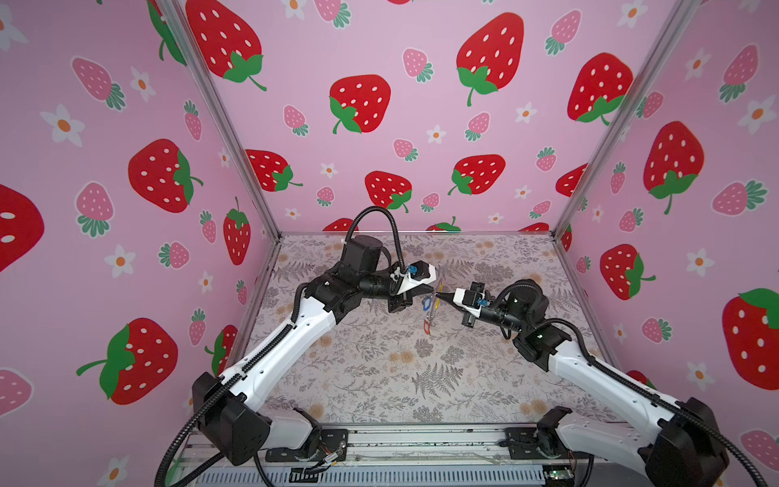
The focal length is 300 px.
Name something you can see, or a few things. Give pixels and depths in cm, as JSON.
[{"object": "aluminium frame rail front", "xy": [492, 455], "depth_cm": 75.1}]
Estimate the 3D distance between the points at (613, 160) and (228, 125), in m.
1.217
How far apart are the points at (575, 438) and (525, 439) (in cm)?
18.7
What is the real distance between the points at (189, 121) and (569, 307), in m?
1.274
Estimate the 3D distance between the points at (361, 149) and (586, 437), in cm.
96.0
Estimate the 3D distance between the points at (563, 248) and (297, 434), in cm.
117.9
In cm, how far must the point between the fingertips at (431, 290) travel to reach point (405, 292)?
9.7
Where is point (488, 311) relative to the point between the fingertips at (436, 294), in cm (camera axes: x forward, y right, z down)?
-6.1, 10.4, 3.1
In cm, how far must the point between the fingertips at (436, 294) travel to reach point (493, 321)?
14.1
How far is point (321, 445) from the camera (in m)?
0.749
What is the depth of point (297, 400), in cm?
83.2
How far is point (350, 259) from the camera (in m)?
0.554
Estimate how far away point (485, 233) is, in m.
1.244
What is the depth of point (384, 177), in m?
1.080
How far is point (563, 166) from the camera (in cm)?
105.3
